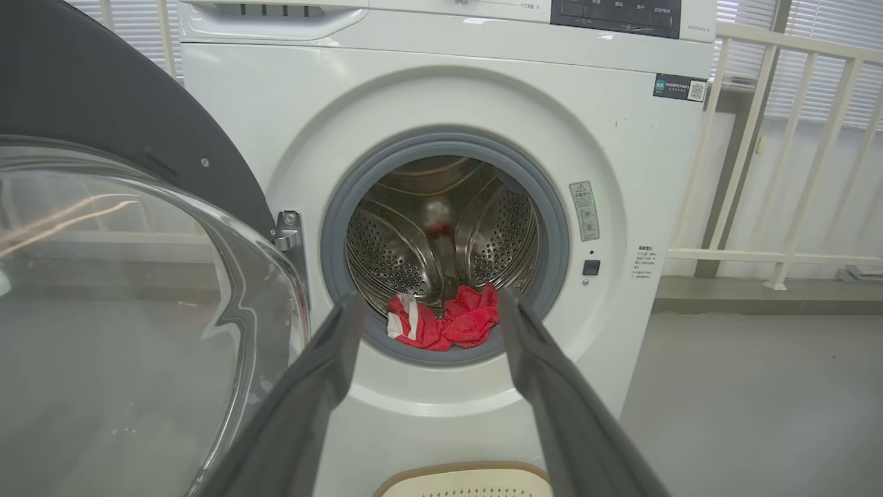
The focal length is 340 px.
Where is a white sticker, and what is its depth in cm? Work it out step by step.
Position in the image: (581, 188)
Edges: (579, 182), (592, 240)
Size in pixels = √((592 − 579)² + (240 − 182)²) = 59 px
Real size ≈ 8.1 cm
Depth = focal length × real size / size in pixels = 340 × 8.1 / 59 = 46.7 cm
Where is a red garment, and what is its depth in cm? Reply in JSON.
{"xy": [461, 328], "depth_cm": 53.0}
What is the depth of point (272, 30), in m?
0.35
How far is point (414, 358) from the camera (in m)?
0.51
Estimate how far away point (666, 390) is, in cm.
96.8
